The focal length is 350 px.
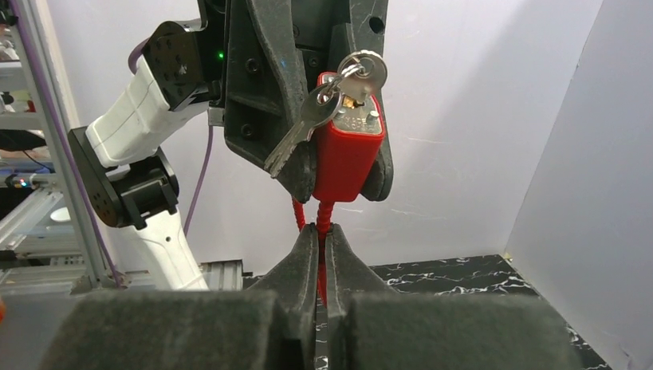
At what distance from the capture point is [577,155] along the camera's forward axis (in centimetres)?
75.3

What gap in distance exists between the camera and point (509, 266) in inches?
36.03

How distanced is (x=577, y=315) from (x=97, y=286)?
105.7cm

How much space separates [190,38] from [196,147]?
47.5 centimetres

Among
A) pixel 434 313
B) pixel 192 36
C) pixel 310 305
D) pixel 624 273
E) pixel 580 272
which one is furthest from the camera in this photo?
pixel 580 272

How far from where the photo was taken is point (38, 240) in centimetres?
81.9

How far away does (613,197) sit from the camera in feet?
2.227

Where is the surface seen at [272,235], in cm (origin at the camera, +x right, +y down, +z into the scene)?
(-12.9, 12.1, 82.6)

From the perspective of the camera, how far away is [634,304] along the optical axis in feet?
2.125

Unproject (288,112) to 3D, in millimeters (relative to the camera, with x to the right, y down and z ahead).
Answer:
(-13, -25, 118)

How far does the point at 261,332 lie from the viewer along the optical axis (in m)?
0.033

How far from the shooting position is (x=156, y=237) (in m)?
0.442

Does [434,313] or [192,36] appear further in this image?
[192,36]

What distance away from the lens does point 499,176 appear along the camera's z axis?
86.4cm

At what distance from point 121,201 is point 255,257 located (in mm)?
474

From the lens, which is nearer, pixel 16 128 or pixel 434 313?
pixel 434 313

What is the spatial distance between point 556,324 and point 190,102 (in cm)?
31.1
